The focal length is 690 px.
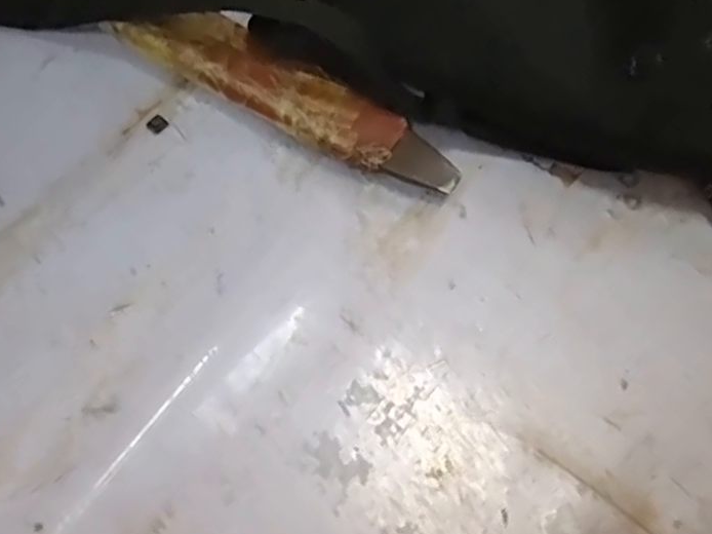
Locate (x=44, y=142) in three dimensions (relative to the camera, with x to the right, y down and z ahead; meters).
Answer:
(-0.144, -0.058, 0.311)

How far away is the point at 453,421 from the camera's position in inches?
11.13

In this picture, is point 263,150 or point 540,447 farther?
point 263,150

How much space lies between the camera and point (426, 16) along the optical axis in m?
0.33

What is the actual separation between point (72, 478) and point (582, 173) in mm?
263

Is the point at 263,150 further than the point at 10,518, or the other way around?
the point at 263,150

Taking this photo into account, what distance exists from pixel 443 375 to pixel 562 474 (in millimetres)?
60

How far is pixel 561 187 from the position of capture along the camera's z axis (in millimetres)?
334

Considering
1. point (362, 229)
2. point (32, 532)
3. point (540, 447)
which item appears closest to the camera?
point (32, 532)

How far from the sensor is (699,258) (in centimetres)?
32.7

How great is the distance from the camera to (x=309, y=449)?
27.2 cm

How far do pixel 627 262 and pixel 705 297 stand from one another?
0.04m

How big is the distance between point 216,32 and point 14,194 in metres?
0.12

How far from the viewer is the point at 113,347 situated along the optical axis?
0.28 m

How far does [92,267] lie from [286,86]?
12.0 cm

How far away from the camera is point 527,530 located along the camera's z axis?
269mm

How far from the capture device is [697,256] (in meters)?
0.33

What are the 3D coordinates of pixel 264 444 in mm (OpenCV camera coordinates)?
(-37, 70, 271)

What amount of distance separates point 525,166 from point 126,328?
7.79 inches

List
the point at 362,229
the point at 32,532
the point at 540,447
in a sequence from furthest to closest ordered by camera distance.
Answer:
the point at 362,229
the point at 540,447
the point at 32,532

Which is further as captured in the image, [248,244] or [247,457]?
[248,244]

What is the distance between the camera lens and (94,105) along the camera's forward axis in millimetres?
322

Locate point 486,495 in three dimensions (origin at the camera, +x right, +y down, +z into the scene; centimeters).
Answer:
(5.1, 8.9, 27.2)
